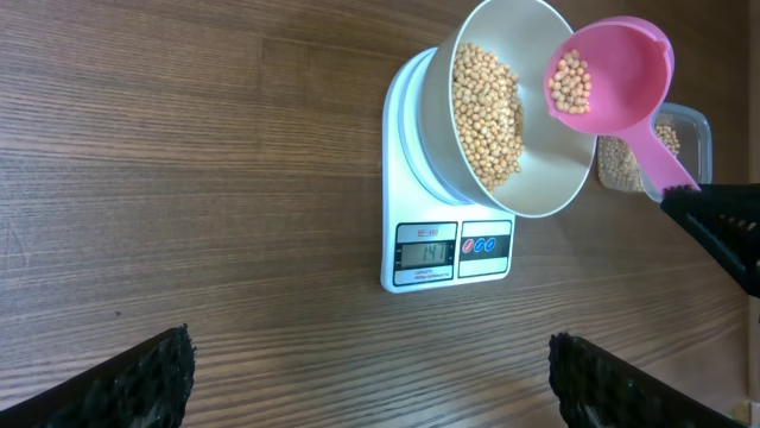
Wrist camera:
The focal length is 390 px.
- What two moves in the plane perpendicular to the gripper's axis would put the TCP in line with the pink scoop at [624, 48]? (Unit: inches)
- Right: 6.0 in, then up: 2.4 in
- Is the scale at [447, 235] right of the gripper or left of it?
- Right
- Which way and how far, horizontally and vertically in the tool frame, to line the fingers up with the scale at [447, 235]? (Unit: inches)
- Right: 2.4 in, then down: 3.9 in
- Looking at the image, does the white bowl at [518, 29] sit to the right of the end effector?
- Yes
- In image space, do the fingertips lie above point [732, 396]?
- Yes
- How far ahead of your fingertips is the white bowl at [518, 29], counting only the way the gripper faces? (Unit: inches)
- 11.1 in
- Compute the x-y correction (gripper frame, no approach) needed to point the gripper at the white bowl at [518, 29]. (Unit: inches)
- Right: 4.5 in, then up: 2.8 in
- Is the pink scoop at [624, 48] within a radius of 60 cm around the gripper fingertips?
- Yes
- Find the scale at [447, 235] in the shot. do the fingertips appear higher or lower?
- Lower
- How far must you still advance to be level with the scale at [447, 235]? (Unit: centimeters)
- 23.6 cm
